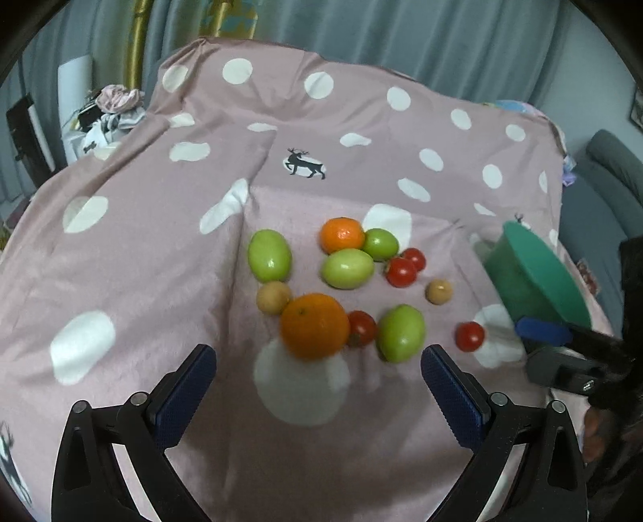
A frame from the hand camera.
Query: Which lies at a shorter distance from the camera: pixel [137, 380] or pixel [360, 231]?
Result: pixel [137, 380]
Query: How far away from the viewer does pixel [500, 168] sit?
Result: around 50.8 centimeters
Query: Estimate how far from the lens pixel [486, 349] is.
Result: around 20.3 centimeters
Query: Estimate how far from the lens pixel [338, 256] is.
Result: around 20.6 centimeters
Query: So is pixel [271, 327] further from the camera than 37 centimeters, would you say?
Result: no
